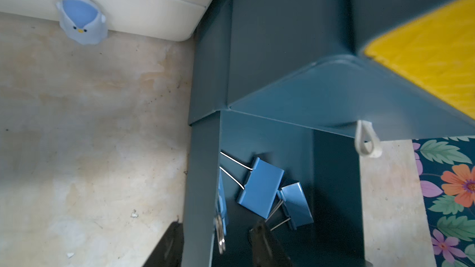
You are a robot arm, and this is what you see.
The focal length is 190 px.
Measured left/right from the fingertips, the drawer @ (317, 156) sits 131 mm to the right.
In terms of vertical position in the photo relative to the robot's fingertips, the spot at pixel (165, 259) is further down.
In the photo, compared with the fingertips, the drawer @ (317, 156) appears higher.
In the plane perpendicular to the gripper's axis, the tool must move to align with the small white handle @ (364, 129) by 95 mm to the right and 28 mm up.
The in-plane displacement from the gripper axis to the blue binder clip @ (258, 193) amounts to 39 mm to the right and 63 mm down.
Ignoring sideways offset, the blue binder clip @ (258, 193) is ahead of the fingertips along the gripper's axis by 83 mm.
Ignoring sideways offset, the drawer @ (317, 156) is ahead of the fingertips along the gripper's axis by 147 mm.
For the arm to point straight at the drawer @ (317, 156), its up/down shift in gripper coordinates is 66 mm down.
